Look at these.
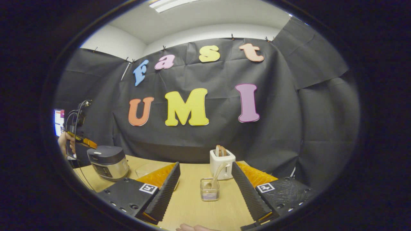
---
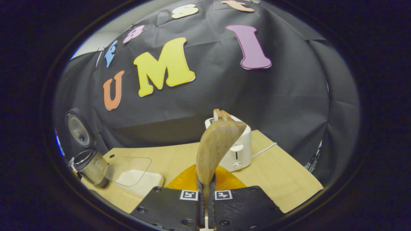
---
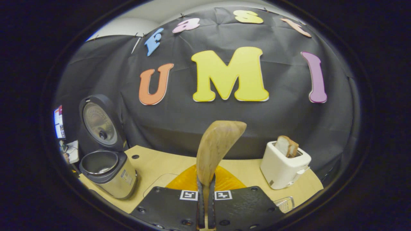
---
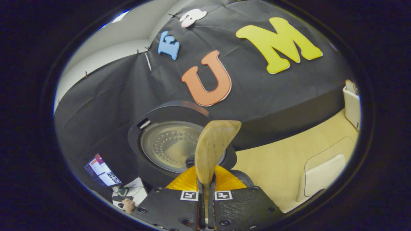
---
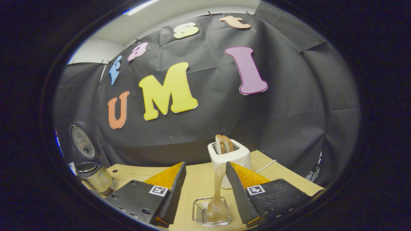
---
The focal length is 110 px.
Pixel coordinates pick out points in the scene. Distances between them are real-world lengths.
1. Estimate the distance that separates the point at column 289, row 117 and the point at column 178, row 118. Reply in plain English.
They're about 572 mm apart.
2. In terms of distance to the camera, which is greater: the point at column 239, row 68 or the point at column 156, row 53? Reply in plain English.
The more distant is the point at column 156, row 53.
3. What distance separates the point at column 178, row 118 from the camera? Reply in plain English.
510 mm from the camera.
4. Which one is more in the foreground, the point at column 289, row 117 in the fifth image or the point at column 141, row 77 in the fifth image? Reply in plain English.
Pretty sure it's the point at column 289, row 117 in the fifth image.
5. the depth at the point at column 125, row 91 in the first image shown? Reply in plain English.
Estimated at 917 mm.
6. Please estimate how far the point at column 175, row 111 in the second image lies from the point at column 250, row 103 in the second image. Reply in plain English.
Somewhere around 352 mm.
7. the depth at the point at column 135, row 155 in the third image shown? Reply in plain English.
Estimated at 562 mm.
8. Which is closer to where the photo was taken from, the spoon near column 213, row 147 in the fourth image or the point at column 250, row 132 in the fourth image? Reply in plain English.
The nearer one is the spoon near column 213, row 147 in the fourth image.
